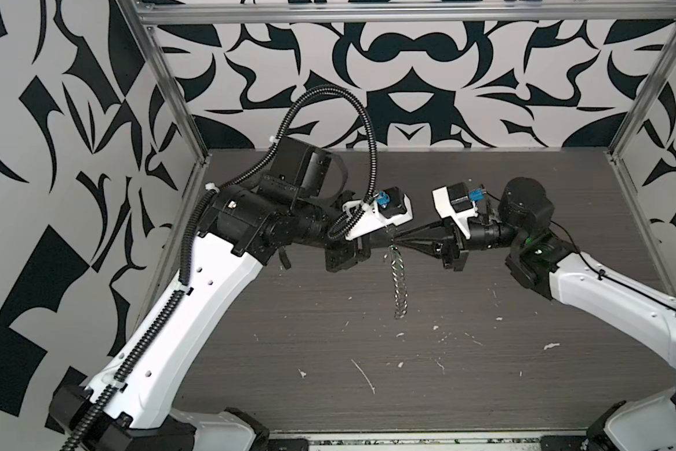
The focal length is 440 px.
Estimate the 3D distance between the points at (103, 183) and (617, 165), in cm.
128.4
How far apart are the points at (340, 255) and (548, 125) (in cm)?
84.6
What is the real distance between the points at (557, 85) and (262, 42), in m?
0.73
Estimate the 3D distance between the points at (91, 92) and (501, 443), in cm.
99.6
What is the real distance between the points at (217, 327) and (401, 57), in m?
0.79
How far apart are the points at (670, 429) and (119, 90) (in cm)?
110.4
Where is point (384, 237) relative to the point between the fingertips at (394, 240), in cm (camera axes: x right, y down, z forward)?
-1.5, -0.6, -2.8
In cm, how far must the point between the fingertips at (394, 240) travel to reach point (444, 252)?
7.7
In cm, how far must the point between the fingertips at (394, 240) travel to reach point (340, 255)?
10.8
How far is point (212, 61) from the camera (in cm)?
105.5
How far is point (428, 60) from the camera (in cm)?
106.5
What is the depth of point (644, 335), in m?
0.50
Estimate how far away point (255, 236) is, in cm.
44.9
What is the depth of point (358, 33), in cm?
100.7
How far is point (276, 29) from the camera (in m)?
0.99
